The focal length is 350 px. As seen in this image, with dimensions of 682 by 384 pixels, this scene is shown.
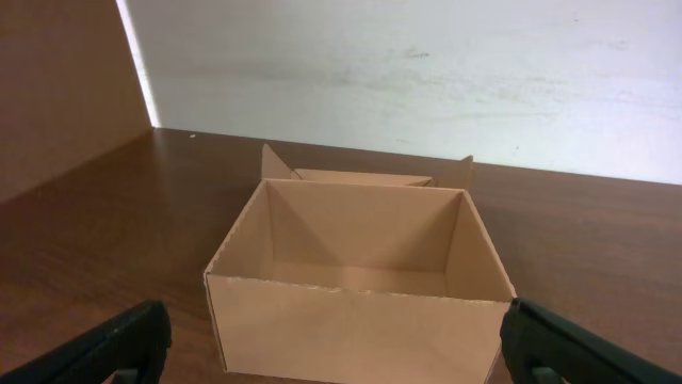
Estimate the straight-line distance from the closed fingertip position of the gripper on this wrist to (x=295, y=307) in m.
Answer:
0.14

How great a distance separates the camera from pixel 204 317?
0.31m

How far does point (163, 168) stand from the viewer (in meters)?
0.57

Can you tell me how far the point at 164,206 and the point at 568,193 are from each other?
22.98 inches

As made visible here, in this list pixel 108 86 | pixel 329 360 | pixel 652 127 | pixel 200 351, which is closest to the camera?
pixel 329 360

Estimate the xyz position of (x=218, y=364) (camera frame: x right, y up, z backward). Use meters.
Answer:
(-0.098, -0.136, -0.272)

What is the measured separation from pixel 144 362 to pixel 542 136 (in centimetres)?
61.6

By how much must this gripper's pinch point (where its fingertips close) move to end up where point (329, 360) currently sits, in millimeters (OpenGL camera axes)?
(-8, -86, -153)

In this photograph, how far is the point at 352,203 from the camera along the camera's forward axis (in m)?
0.33

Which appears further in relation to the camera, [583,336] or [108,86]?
[108,86]

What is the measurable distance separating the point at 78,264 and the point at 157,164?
0.25 meters

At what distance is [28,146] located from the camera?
491 mm

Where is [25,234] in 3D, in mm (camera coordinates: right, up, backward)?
(-383, -49, -413)

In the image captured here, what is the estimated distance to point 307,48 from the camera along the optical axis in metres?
0.57

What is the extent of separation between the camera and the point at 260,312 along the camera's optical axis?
0.760 ft

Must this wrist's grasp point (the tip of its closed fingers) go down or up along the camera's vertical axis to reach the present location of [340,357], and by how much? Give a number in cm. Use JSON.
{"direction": "down", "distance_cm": 8.3}

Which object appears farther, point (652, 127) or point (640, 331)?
point (652, 127)

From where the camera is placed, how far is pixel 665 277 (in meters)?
0.36

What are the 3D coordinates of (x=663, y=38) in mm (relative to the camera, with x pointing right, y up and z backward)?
(426, 204, -455)

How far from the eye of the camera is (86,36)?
0.56 meters

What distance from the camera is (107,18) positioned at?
1.941ft

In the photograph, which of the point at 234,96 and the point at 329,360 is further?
the point at 234,96

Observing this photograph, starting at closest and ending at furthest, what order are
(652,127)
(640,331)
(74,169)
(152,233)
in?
(640,331) < (152,233) < (652,127) < (74,169)

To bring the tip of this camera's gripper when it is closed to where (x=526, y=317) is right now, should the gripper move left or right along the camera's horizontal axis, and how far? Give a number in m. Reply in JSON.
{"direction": "right", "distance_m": 0.046}

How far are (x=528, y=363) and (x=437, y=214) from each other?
254 millimetres

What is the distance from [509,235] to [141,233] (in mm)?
451

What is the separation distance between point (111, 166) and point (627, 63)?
2.621ft
